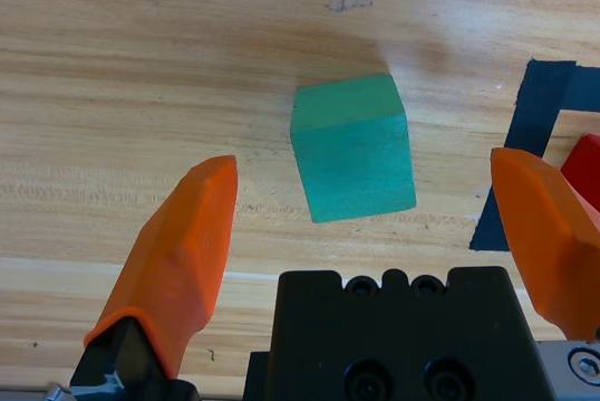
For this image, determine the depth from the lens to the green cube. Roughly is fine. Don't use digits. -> fifteen centimetres
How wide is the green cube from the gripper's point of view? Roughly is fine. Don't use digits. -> four centimetres
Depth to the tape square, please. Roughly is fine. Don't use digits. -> twenty centimetres
